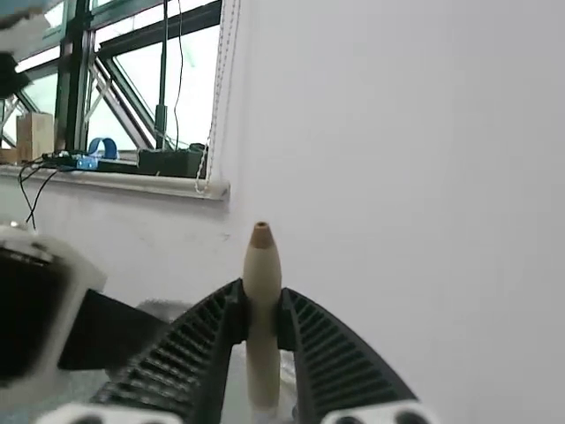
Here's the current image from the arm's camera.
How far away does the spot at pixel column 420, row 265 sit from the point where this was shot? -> 47.4 cm
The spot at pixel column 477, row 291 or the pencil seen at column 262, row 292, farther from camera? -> the spot at pixel column 477, row 291
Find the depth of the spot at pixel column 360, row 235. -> 52.8 cm
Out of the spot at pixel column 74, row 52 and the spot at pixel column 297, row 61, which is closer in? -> the spot at pixel column 297, row 61
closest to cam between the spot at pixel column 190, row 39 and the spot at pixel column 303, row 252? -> the spot at pixel column 303, row 252
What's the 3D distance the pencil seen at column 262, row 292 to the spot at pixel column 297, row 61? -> 55.6 cm
